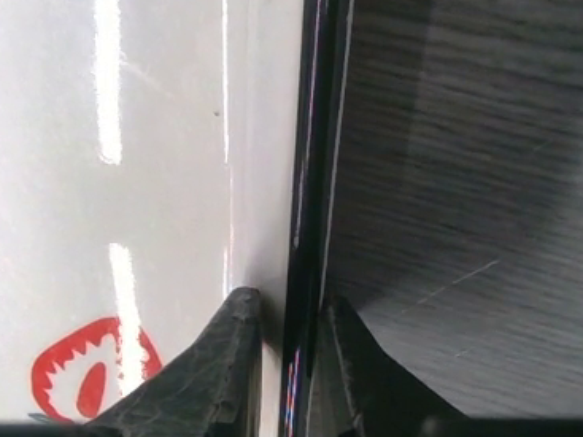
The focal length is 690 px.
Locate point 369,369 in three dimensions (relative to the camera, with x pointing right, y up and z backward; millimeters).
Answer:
(11, -22, -98)

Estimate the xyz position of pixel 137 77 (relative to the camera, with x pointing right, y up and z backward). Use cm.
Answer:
(-2.9, 2.7, -13.2)

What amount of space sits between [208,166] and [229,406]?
0.063 meters

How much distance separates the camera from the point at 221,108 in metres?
0.131

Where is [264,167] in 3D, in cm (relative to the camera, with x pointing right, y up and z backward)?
(-0.5, 1.0, -13.5)

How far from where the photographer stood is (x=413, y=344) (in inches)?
5.81

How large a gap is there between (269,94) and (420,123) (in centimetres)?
2.8

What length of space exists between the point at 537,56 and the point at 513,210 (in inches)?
1.12

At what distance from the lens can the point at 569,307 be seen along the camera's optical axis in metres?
0.130

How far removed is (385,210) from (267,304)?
0.034m

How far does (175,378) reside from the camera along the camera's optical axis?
3.75 inches

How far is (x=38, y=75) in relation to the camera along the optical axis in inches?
5.37

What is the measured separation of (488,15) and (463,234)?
41mm

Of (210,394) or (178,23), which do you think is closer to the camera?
(210,394)

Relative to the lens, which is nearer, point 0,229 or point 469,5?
point 469,5

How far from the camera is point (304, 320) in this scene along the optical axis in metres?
0.147

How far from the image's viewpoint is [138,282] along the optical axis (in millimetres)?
157

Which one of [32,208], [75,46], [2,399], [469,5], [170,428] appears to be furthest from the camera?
[2,399]

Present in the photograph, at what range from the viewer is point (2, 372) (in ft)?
0.614

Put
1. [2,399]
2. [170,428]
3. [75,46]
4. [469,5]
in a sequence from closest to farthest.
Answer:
[170,428] → [469,5] → [75,46] → [2,399]

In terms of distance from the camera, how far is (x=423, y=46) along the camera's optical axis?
0.374ft

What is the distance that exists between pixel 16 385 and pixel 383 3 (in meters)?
0.144

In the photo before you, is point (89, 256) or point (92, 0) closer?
point (92, 0)
